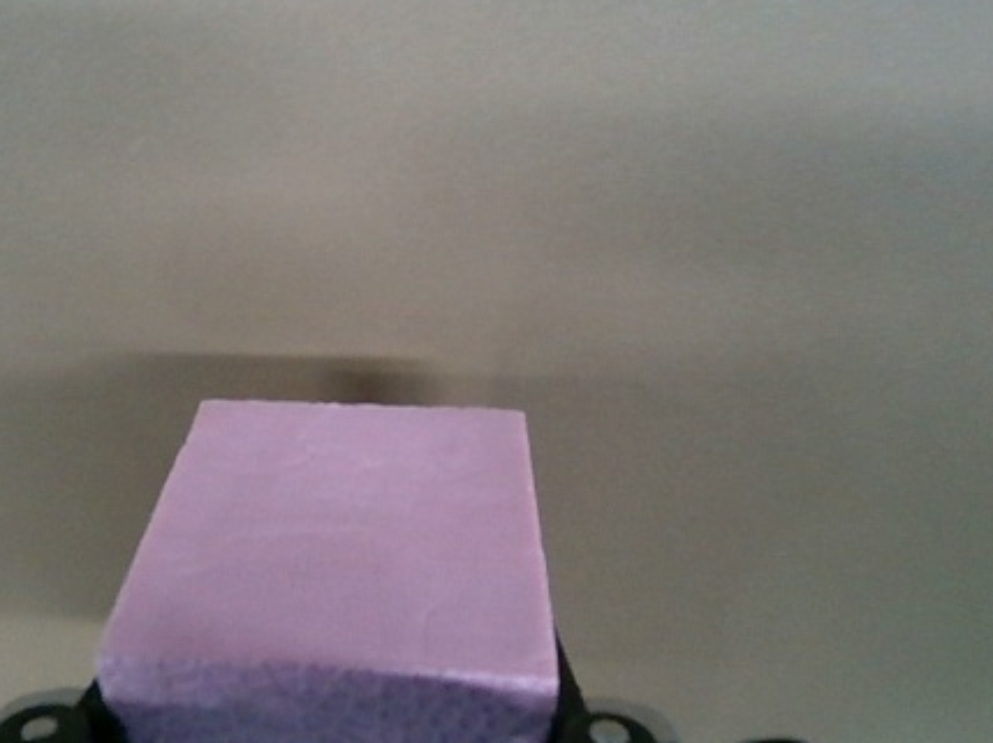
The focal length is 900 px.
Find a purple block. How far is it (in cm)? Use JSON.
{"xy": [329, 660], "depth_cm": 11.0}
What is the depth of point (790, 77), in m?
0.172
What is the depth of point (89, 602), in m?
0.223
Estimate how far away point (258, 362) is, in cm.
19.6
